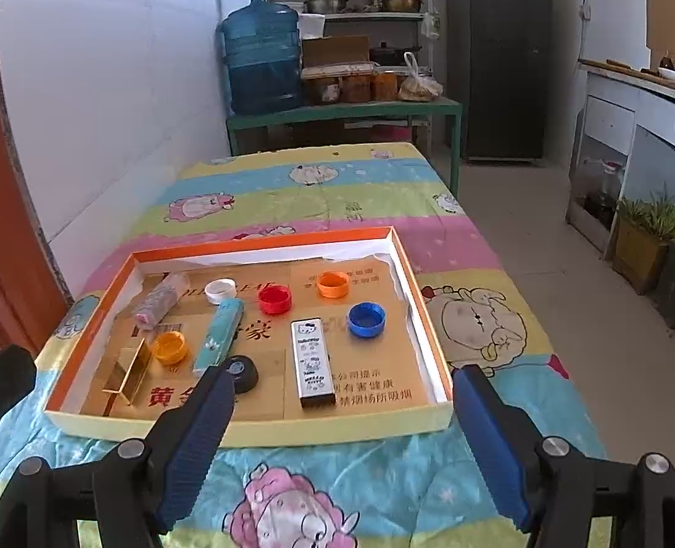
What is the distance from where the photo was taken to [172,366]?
0.964ft

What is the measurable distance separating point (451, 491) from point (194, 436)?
0.18 meters

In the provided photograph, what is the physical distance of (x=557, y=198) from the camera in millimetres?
1771

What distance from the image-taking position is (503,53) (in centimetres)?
181.4

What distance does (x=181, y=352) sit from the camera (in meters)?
0.29

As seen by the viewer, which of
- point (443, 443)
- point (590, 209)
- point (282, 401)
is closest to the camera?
point (443, 443)

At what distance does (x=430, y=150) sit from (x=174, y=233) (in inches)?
84.26

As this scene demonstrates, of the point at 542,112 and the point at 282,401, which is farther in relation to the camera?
the point at 542,112

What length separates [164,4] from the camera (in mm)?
619

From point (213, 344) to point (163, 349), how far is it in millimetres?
48

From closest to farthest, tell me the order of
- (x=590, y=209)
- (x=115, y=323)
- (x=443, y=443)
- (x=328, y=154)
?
(x=443, y=443), (x=115, y=323), (x=328, y=154), (x=590, y=209)

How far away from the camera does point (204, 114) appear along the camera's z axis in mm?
954

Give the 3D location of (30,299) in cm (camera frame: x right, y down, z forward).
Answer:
(-34.3, 3.0, 31.9)

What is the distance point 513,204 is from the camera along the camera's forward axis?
1716 mm

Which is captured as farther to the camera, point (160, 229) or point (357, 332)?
point (160, 229)

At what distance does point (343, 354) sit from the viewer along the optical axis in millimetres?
299

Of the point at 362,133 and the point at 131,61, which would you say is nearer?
the point at 131,61

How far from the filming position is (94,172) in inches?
17.74

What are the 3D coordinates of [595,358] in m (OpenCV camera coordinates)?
(0.747, 0.248, 0.895)

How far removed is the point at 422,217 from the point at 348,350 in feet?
0.84

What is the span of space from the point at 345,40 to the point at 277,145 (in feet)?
2.83

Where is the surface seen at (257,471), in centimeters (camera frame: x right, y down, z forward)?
(-5.2, 12.8, 21.8)

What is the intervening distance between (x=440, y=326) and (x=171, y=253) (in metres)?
0.30
